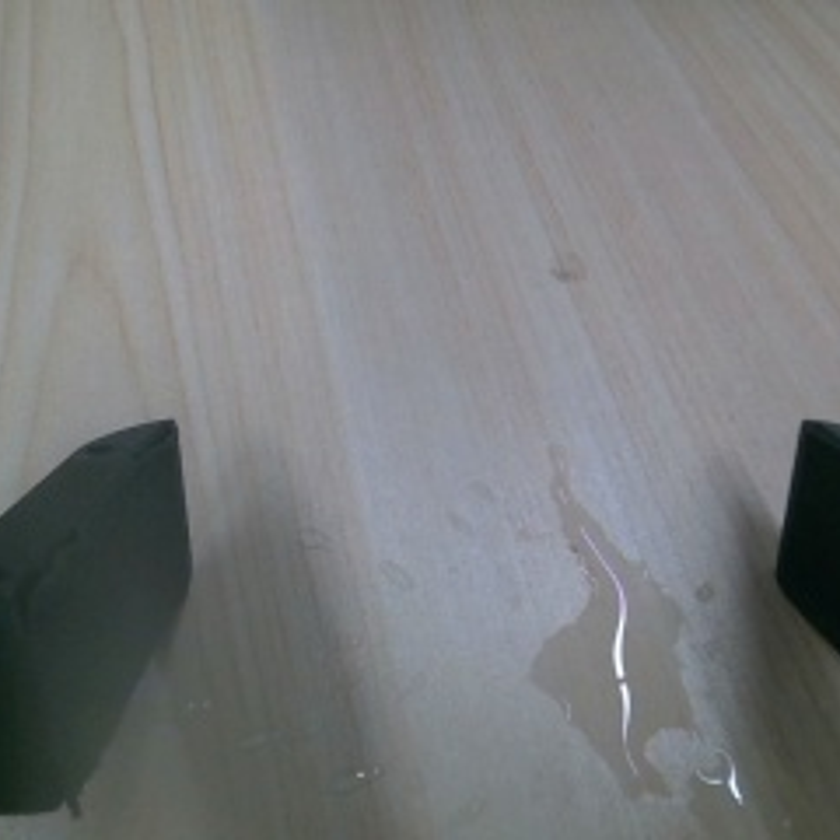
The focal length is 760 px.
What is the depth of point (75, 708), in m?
0.062
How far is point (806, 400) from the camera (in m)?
0.115
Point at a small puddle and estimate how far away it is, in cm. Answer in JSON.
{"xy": [603, 670], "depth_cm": 9.6}
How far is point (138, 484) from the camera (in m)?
0.074
